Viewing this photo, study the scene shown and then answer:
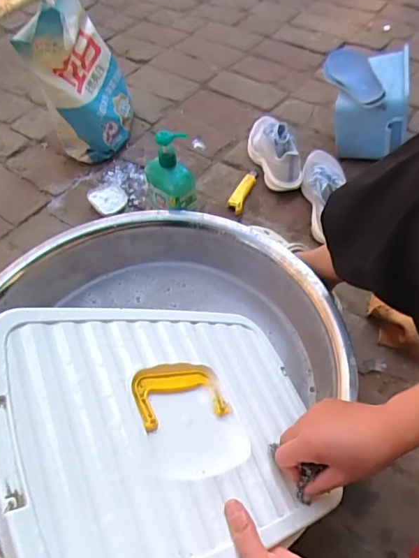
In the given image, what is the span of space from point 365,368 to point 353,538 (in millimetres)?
277

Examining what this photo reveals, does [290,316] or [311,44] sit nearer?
[290,316]

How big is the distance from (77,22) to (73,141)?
0.961ft

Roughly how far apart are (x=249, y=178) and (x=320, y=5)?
105.6 centimetres

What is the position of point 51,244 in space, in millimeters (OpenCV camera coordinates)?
(-285, -63, 824)

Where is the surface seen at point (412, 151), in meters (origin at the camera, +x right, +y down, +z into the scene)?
(0.227, -0.143, 0.502)

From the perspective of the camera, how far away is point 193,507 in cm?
40.3

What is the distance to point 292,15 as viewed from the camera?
1.675 metres

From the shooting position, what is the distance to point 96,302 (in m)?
0.869

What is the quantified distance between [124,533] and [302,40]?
159.8cm

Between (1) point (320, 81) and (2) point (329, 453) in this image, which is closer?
(2) point (329, 453)

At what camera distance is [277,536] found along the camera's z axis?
436mm

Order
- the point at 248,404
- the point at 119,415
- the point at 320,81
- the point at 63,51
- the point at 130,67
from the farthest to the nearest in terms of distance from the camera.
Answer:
1. the point at 130,67
2. the point at 320,81
3. the point at 63,51
4. the point at 248,404
5. the point at 119,415

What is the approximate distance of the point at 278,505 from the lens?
18.12 inches

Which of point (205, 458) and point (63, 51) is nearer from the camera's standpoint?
point (205, 458)

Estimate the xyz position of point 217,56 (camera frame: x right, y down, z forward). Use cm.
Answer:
(2.7, -74.5, 151.4)

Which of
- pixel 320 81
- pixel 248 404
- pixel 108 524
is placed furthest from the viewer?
pixel 320 81

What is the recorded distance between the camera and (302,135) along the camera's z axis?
3.962 ft

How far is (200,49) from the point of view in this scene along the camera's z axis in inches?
61.22

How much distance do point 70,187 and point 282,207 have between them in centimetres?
54.2

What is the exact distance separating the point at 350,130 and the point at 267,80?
1.503 feet

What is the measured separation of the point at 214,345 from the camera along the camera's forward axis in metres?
0.569

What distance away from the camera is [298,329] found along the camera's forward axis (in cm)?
78.7
